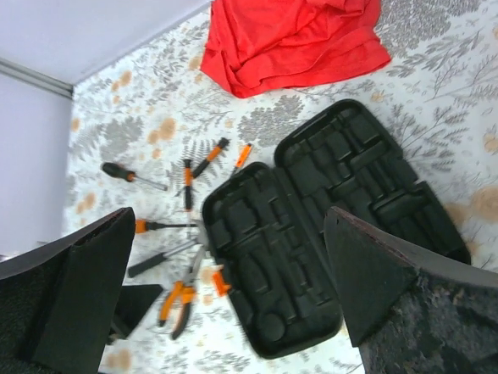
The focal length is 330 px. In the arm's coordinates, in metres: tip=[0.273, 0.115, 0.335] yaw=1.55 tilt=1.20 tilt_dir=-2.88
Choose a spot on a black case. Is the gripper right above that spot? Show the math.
Black case: pixel (340, 161)
Where the gripper would land: (387, 240)
Error right in the image: about -0.044 m
Error up in the image: about 0.102 m
Image right, in the arm's axes = (cos(yaw), sin(yaw)) = (cos(1.55), sin(1.55)) = (0.021, 1.000)
Image up, in the arm's axes = (-sin(yaw), cos(yaw)) = (-1.000, 0.021)
Move = error right * image right + error up * image up = -0.044 * (0.021, 1.000) + 0.102 * (-1.000, 0.021) = (-0.103, -0.042) m
New position = tip + move = (0.273, 0.115) + (-0.103, -0.042) = (0.170, 0.073) m
Length of the move = sqrt((-0.103)^2 + (-0.042)^2) = 0.111 m
Lined up (within 0.02 m)? 0.111 >= 0.02, so no
